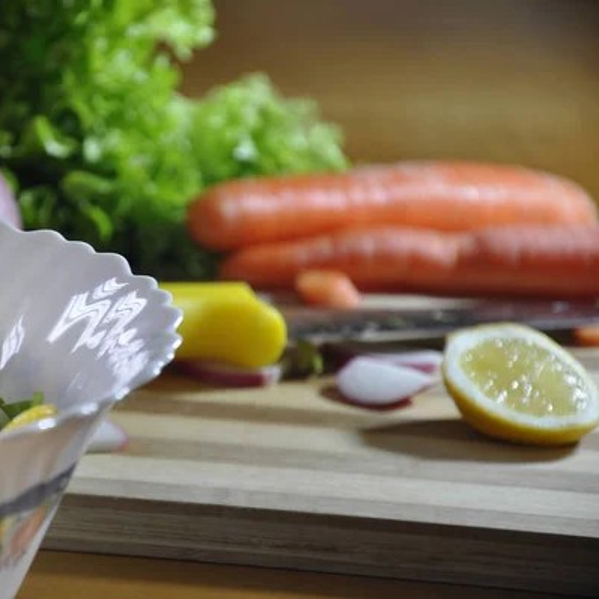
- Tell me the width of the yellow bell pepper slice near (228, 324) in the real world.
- Approx. 3.2 centimetres.
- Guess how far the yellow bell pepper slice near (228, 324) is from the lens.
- Approx. 61.6 centimetres.
